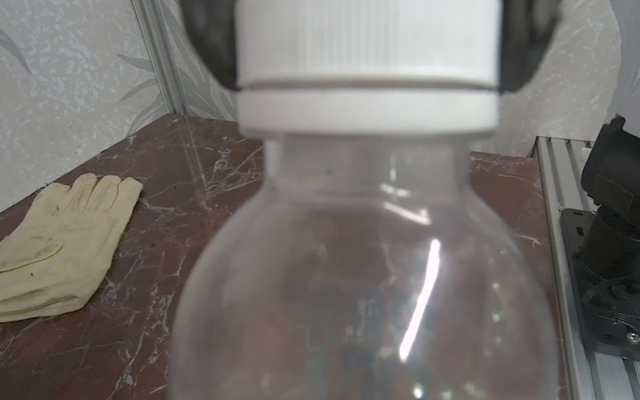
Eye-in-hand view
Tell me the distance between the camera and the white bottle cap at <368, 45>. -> 1.9 inches
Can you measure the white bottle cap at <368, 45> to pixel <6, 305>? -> 19.2 inches
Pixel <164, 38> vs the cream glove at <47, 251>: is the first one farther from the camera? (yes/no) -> Yes
